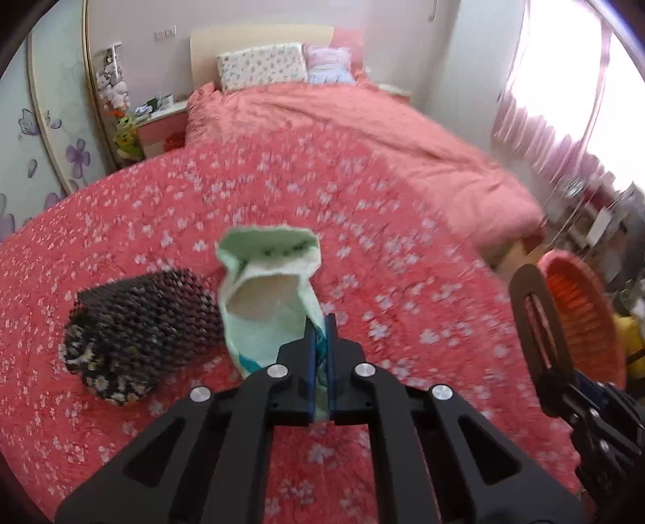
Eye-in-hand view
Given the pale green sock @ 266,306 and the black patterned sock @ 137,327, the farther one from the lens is the pale green sock.
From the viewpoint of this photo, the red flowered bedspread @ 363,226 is 20.5 cm away.
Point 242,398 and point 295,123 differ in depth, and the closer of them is point 242,398.
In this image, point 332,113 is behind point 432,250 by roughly 92.3 cm.
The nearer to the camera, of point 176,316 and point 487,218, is point 176,316.
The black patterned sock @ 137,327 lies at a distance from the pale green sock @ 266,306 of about 7.4 cm.
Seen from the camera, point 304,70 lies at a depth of 145.8 cm.
